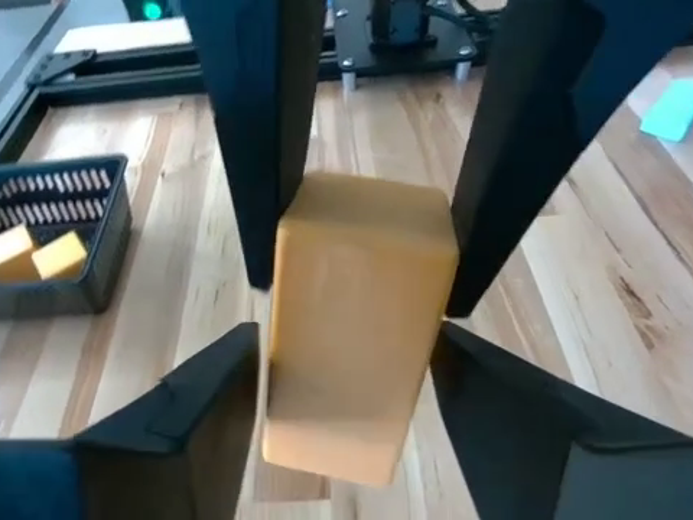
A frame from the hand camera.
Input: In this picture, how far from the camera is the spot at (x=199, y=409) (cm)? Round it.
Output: 6 centimeters
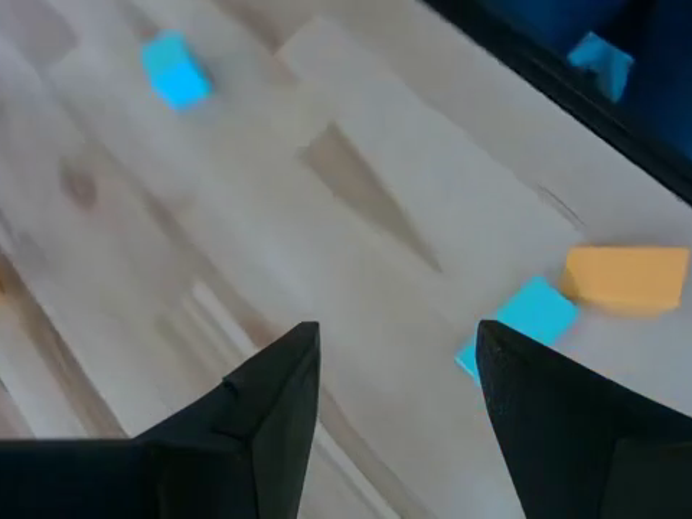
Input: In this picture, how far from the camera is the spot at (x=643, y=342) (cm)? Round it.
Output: 24 centimeters
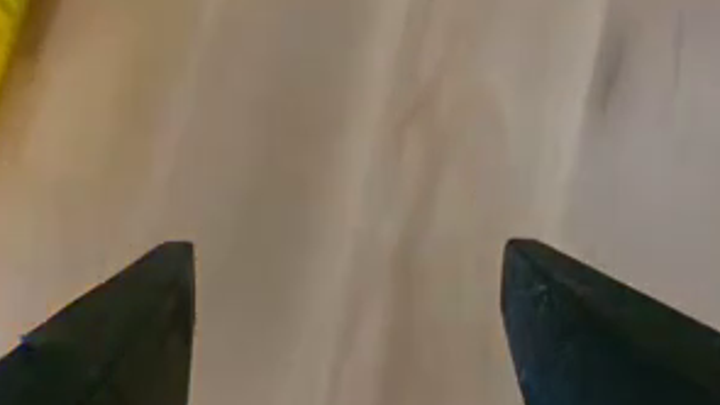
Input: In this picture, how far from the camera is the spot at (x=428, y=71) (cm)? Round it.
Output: 18 centimeters
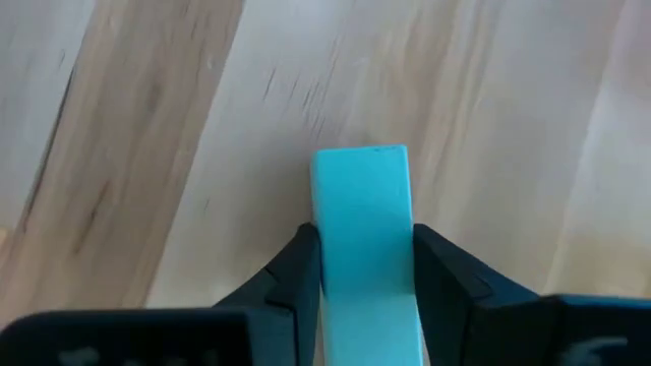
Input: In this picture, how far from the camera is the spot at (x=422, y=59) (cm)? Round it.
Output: 11 centimeters
